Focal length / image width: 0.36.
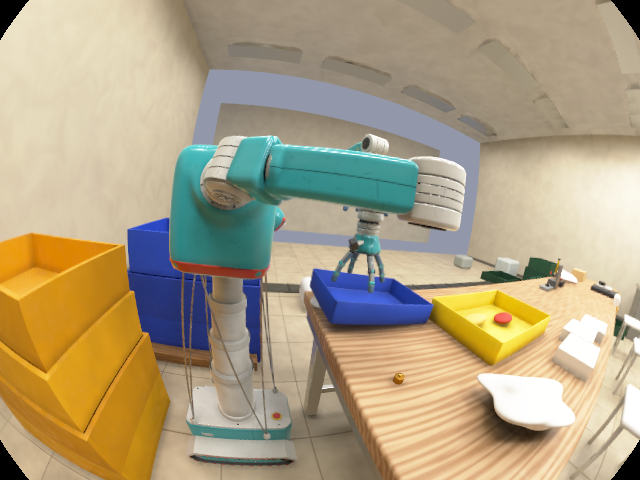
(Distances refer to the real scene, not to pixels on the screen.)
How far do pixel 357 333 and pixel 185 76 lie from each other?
15.817ft

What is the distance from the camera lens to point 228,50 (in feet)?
10.52

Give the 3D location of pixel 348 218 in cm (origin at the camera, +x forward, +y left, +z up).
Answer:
(816.9, -103.2, 77.9)

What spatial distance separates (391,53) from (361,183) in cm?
463.6

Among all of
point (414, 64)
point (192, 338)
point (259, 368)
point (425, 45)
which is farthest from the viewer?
point (414, 64)

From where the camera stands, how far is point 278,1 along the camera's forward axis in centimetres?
200.1

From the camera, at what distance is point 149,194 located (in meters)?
2.81

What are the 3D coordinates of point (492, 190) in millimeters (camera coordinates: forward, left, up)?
(5908, -5721, 1642)

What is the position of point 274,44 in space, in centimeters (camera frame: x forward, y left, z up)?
(321.1, 88.5, 380.4)

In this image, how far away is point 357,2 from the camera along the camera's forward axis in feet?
6.36

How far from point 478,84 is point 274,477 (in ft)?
20.06

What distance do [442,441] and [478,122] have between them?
7.13 meters

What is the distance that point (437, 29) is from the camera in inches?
82.38

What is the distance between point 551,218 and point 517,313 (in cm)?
611.9

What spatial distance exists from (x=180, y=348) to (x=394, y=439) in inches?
59.46

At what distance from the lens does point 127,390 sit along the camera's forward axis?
0.50 meters

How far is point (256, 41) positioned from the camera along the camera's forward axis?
308.0cm

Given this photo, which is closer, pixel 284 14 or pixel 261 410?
pixel 261 410

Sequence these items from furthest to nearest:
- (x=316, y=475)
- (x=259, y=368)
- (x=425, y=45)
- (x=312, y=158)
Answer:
(x=425, y=45), (x=259, y=368), (x=316, y=475), (x=312, y=158)

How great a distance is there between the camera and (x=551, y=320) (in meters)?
0.71

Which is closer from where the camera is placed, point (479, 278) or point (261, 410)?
point (261, 410)

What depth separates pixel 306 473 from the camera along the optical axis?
63.8cm
